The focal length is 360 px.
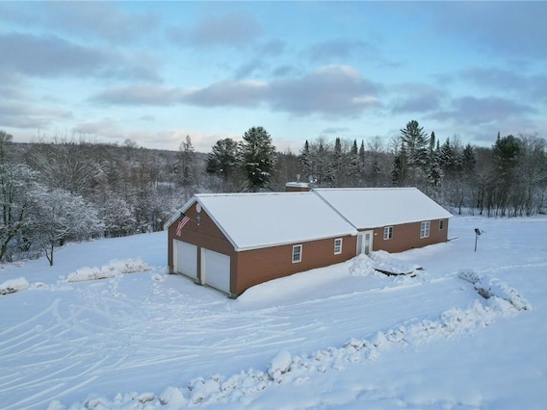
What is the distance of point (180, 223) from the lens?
18541mm

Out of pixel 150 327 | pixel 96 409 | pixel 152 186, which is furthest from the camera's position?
pixel 152 186

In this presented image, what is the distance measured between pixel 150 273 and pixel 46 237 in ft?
56.6

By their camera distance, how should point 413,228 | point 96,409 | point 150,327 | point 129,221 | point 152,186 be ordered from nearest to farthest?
point 96,409
point 150,327
point 413,228
point 129,221
point 152,186

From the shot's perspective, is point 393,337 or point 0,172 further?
point 0,172

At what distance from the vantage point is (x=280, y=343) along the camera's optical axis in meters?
10.5

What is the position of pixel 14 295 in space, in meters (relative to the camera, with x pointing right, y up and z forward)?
(-10.64, -3.75, 15.12)

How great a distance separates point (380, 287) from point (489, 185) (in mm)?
38878

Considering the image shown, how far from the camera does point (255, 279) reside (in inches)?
618

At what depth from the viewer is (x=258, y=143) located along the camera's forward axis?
52495 millimetres

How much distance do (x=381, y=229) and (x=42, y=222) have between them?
26347 millimetres

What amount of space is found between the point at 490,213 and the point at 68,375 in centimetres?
4969

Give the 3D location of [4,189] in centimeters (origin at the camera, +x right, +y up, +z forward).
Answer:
(-2049, 121, 2800)

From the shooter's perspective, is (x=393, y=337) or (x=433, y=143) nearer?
(x=393, y=337)

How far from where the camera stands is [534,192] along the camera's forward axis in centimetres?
4606

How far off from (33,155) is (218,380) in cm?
3976

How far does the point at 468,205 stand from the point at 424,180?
7207 millimetres

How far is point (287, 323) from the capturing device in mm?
11975

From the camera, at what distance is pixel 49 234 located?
28.9m

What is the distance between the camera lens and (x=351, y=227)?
19862 mm

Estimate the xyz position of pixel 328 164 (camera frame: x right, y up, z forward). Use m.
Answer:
(9.21, 6.78, 59.34)

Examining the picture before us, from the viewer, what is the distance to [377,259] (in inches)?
784

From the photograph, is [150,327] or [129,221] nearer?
[150,327]
